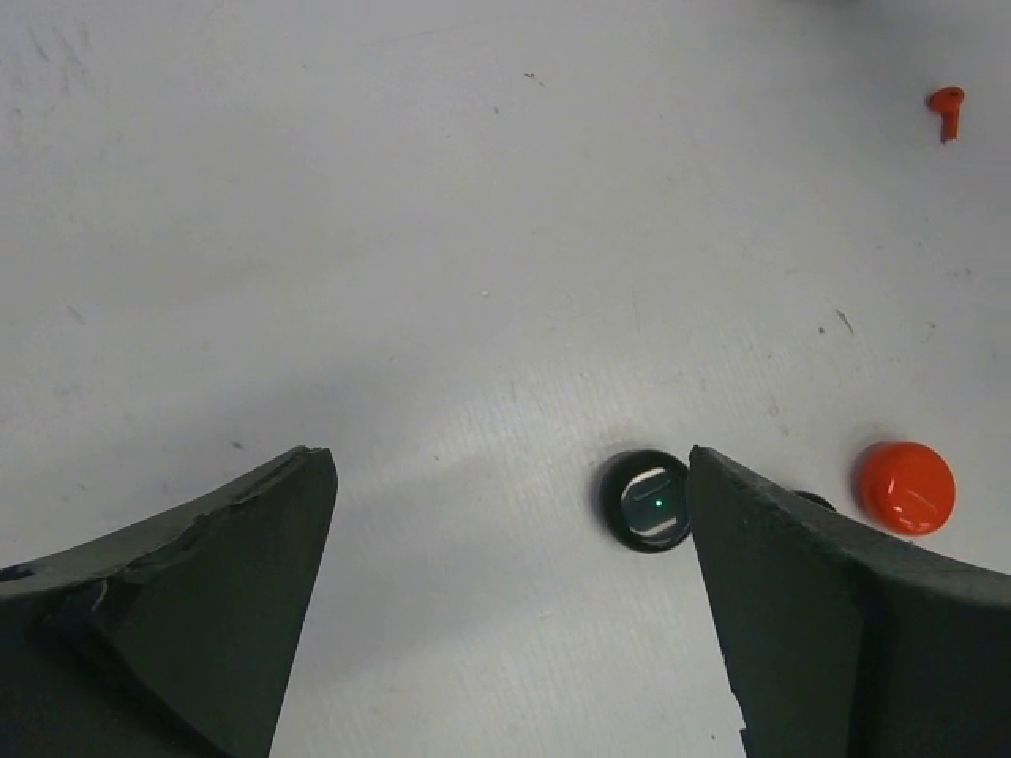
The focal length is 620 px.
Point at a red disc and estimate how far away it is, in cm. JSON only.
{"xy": [907, 482], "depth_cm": 31.3}
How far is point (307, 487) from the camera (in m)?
0.131
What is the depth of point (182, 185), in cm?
28.5
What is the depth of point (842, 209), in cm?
34.8
